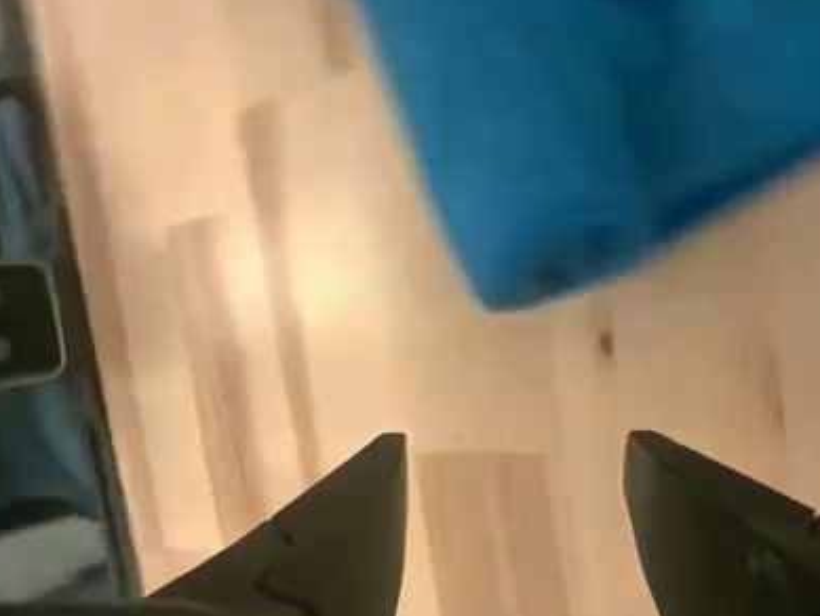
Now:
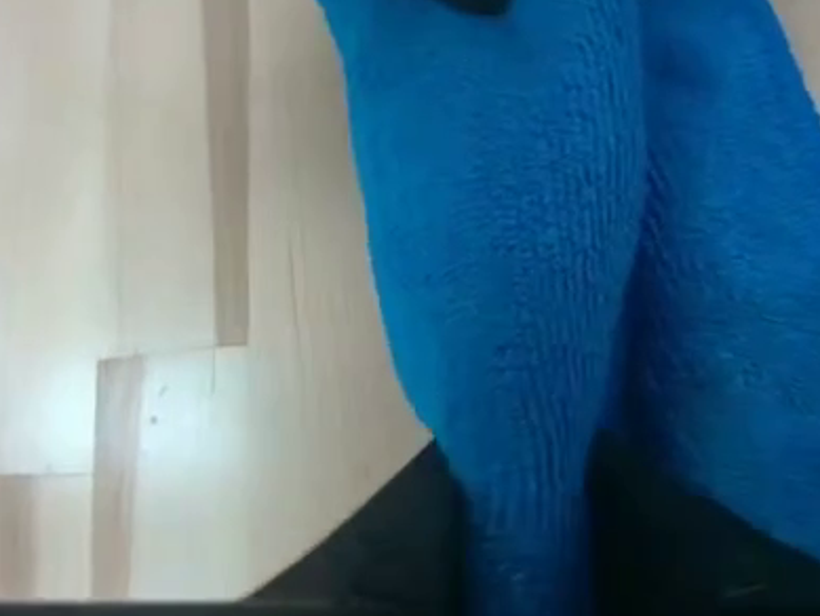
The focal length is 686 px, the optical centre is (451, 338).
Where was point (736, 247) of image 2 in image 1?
out of view
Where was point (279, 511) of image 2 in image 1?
[418, 210]
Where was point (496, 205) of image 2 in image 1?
out of view
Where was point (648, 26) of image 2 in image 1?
out of view
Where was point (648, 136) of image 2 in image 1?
out of view
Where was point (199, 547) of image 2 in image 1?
[367, 252]
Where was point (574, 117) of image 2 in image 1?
out of view
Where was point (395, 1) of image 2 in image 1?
out of view
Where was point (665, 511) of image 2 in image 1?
on the gripper
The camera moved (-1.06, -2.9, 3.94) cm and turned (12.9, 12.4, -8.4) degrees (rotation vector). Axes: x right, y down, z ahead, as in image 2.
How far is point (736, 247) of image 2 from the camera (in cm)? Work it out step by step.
In image 1: out of view, so can't triangulate
Depth ~ 10.1 cm
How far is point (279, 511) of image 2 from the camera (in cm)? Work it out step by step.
In image 1: (418, 210)
Lens distortion: small
Without the rotation = (418, 210) rotated by (-12.9, -12.4, 8.4) degrees = (275, 350)
Shift in y = 350 - 511 = -161 px
Pixels from centre = 350 - 338 = 12 px
Depth = (focal length * move down - pixels from centre * move ahead) / shift = (686 * (-2.9) - 12 * 3.94) / (-161) = (-1989.4 - 47.28) / (-161) = -2036.68 / (-161) = 12.7 cm
